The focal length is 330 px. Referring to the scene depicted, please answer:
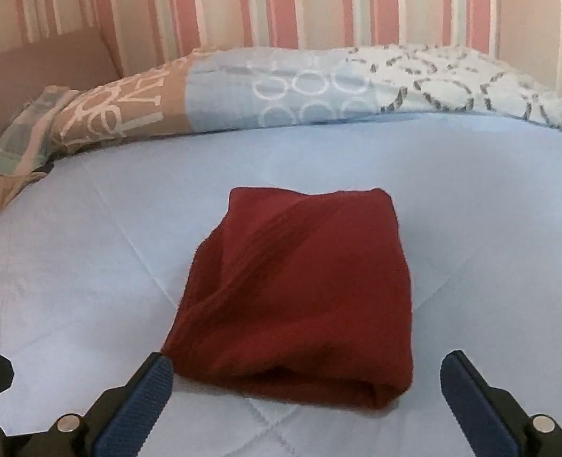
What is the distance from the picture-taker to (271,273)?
28.3 cm

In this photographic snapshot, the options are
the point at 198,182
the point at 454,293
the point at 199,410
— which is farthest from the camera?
the point at 198,182

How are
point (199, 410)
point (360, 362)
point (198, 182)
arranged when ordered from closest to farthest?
1. point (360, 362)
2. point (199, 410)
3. point (198, 182)

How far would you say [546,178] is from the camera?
0.491 metres

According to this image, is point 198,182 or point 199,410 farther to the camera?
point 198,182

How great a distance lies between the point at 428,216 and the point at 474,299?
159 millimetres

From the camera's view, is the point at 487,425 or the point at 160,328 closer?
the point at 487,425

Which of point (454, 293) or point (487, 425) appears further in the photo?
point (454, 293)

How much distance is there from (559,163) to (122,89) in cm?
120.4

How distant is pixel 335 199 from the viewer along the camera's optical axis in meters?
0.351

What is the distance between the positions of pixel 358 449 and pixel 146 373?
0.184 meters

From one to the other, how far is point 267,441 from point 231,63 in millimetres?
921

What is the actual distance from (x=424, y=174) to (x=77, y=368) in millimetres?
577

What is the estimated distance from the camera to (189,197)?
0.554 metres

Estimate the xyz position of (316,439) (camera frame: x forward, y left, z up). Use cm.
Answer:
(20.8, -2.4, -15.6)

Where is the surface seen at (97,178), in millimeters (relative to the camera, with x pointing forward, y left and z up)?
(723, 453, 134)

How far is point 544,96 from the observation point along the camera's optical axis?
735mm

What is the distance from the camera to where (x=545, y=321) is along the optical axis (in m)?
0.253

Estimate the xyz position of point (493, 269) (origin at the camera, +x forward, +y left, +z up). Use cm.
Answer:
(32.6, -24.8, -4.3)

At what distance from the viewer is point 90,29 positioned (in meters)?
1.464

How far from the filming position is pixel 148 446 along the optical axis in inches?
8.31

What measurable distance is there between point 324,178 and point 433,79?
523 mm

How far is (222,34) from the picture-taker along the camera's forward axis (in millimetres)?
1551
